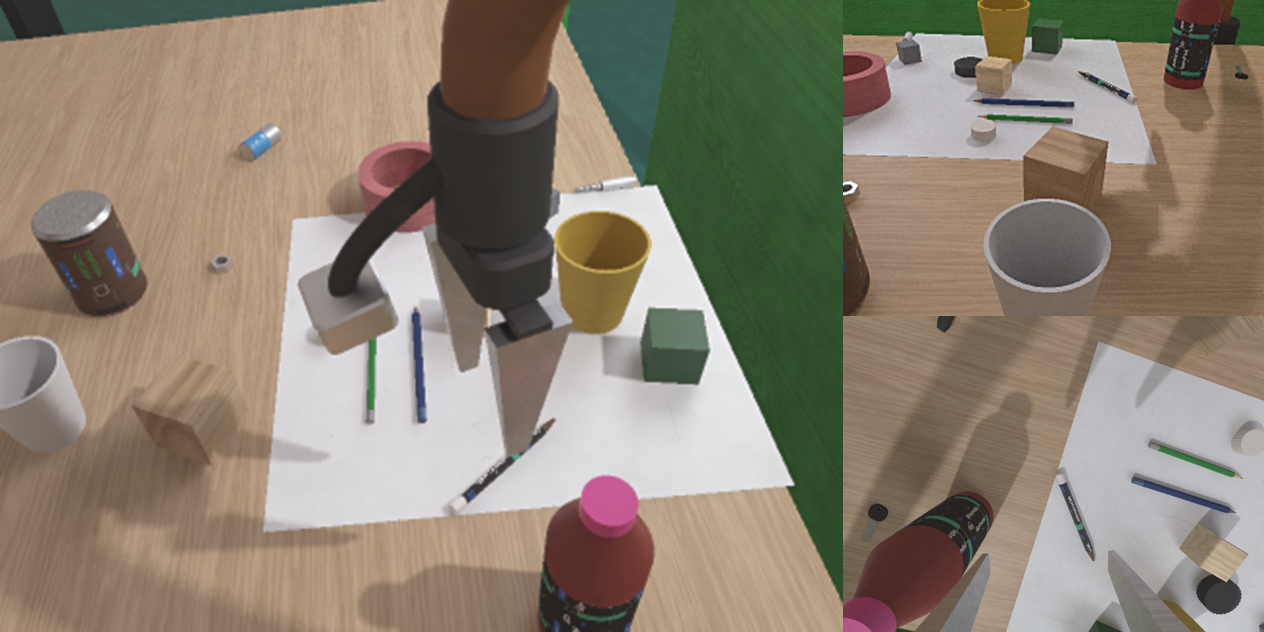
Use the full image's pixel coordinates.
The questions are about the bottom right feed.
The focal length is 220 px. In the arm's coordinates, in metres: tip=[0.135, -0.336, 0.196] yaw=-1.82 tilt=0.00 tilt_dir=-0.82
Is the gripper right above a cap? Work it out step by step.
Cap: pixel (1248, 442)
Where the gripper would land: (1047, 495)
Offset right in the picture ≈ 0.224 m
Offset up in the picture ≈ 0.059 m
Picture right, in the arm's axes = (cos(yaw), sin(yaw)) = (cos(-1.82), sin(-1.82)) = (-0.247, -0.969)
Picture up, in the arm's axes = (-sin(yaw), cos(yaw)) = (0.969, -0.247)
Move = offset right × picture right + offset up × picture up = 0.224 × (-0.247, -0.969) + 0.059 × (0.969, -0.247) = (0.002, -0.232) m
New position = tip + move = (0.135, -0.336) + (0.002, -0.232) = (0.137, -0.568) m
Distance to move = √(0.002² + (-0.232)²) = 0.232 m
Lined up (within 0.02 m)? 0.232 ≥ 0.02, so no
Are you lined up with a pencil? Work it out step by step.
Pencil: pixel (1075, 514)
Where the gripper would land: (1047, 495)
Offset right in the picture ≈ 0.031 m
Offset up in the picture ≈ -0.022 m
Picture right, in the arm's axes = (cos(yaw), sin(yaw)) = (cos(-1.82), sin(-1.82)) = (-0.247, -0.969)
Picture up, in the arm's axes = (-sin(yaw), cos(yaw)) = (0.969, -0.247)
Move = offset right × picture right + offset up × picture up = 0.031 × (-0.247, -0.969) + (-0.022) × (0.969, -0.247) = (-0.029, -0.025) m
New position = tip + move = (0.135, -0.336) + (-0.029, -0.025) = (0.106, -0.361) m
Distance to move = √((-0.029)² + (-0.025)²) = 0.038 m
Lined up (within 0.02 m)? 0.038 ≥ 0.02, so no
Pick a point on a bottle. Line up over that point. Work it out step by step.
Bottle: pixel (918, 565)
Where the gripper would land: (1047, 495)
Offset right in the picture ≈ -0.082 m
Offset up in the picture ≈ -0.006 m
Picture right, in the arm's axes = (cos(yaw), sin(yaw)) = (cos(-1.82), sin(-1.82)) = (-0.247, -0.969)
Picture up, in the arm's axes = (-sin(yaw), cos(yaw)) = (0.969, -0.247)
Move = offset right × picture right + offset up × picture up = -0.082 × (-0.247, -0.969) + (-0.006) × (0.969, -0.247) = (0.014, 0.081) m
New position = tip + move = (0.135, -0.336) + (0.014, 0.081) = (0.149, -0.255) m
Distance to move = √(0.014² + 0.081²) = 0.082 m
Lined up before the move (within 0.02 m)? 0.082 ≥ 0.02, so no
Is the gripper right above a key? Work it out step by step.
Key: pixel (875, 518)
Where the gripper would land: (1047, 495)
Offset right in the picture ≈ -0.204 m
Offset up in the picture ≈ -0.024 m
Picture right, in the arm's axes = (cos(yaw), sin(yaw)) = (cos(-1.82), sin(-1.82)) = (-0.247, -0.969)
Picture up, in the arm's axes = (-sin(yaw), cos(yaw)) = (0.969, -0.247)
Move = offset right × picture right + offset up × picture up = -0.204 × (-0.247, -0.969) + (-0.024) × (0.969, -0.247) = (0.027, 0.204) m
New position = tip + move = (0.135, -0.336) + (0.027, 0.204) = (0.162, -0.132) m
Distance to move = √(0.027² + 0.204²) = 0.206 m
Lined up (within 0.02 m)? 0.206 ≥ 0.02, so no
